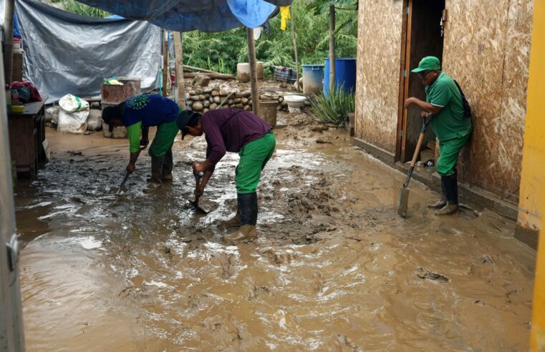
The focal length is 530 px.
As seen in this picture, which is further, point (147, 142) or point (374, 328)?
point (147, 142)

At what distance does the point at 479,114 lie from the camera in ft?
18.7

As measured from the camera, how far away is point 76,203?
20.4ft

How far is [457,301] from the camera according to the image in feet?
12.1

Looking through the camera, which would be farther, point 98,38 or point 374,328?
point 98,38

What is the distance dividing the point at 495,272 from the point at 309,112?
891cm

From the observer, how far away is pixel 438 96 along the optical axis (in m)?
5.56

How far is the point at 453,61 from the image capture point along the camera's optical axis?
20.5 ft

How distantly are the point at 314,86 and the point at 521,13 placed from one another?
907cm

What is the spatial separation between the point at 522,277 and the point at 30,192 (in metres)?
5.62

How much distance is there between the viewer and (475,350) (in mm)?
3064

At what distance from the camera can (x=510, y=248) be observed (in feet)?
15.3

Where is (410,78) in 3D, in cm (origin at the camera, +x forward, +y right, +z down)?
(763, 199, -141)

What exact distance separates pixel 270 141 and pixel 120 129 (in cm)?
676

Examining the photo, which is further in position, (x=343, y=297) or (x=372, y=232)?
(x=372, y=232)

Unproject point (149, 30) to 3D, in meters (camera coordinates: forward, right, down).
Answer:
(13.09, -3.04, -3.59)

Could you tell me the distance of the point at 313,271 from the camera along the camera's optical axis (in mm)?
4254

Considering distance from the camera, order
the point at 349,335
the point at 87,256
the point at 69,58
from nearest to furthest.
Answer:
the point at 349,335
the point at 87,256
the point at 69,58

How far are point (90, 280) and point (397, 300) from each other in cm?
227

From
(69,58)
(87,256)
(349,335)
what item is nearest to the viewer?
(349,335)

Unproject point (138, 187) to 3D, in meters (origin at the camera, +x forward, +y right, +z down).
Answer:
(7.08, -1.79, 0.15)

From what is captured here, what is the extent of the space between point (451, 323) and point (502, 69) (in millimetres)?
2991

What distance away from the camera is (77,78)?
12492 mm
